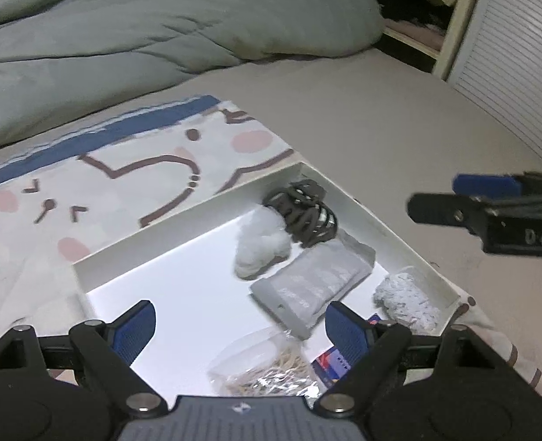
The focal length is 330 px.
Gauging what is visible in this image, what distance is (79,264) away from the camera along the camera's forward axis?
271 millimetres

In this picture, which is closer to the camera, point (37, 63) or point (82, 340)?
point (82, 340)

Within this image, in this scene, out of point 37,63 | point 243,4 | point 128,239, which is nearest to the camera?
point 128,239

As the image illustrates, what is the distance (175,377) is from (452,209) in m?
0.26

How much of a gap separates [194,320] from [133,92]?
0.49m

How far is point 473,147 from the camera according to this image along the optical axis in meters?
0.76

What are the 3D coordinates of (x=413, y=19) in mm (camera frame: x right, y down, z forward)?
(614, -834, 1090)

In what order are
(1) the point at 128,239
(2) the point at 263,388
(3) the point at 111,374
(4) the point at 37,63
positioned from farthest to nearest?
(4) the point at 37,63, (1) the point at 128,239, (2) the point at 263,388, (3) the point at 111,374

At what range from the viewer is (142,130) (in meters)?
0.49

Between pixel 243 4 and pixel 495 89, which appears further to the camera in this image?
pixel 495 89

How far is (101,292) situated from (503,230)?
0.34m

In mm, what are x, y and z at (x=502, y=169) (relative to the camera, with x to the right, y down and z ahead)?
(630, -142, 720)

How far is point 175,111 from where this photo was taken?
0.55m

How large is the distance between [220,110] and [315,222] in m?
0.29

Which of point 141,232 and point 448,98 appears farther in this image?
point 448,98

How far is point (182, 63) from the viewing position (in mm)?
652

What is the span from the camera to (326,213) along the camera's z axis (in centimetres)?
40.1

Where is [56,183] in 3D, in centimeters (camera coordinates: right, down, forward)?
(-28.3, -5.2, 36.7)

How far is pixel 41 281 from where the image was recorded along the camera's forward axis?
291 millimetres

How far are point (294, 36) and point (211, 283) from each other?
0.76m

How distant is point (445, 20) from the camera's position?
1011 millimetres

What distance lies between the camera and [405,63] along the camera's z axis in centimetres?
108.1

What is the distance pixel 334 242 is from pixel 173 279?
19.8 cm
